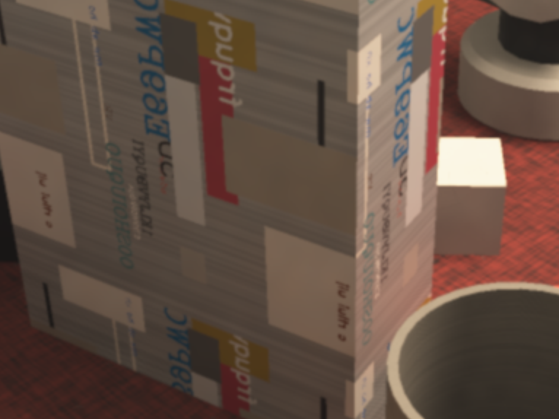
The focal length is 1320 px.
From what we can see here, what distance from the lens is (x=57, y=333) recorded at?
0.531m

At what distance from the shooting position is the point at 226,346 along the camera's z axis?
1.560 ft

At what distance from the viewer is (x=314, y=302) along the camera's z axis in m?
0.438

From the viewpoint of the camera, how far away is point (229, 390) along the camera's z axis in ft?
1.601

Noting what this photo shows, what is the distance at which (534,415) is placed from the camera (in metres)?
0.408

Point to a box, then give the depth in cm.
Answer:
[218, 86], 41.1 cm
